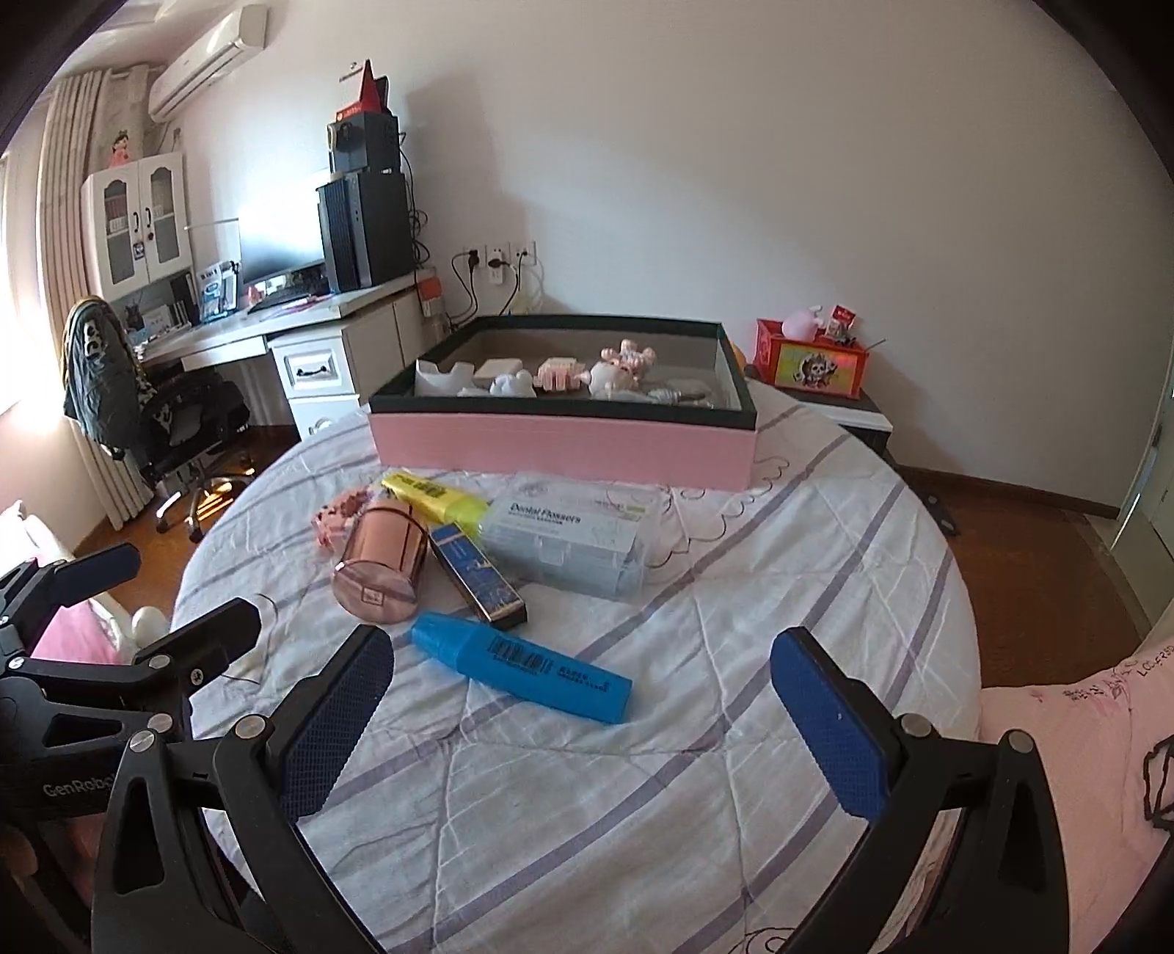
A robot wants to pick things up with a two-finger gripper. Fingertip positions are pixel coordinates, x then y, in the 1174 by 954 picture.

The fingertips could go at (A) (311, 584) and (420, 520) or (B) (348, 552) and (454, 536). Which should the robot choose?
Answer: B

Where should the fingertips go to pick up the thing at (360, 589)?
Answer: [[327, 606], [437, 532]]

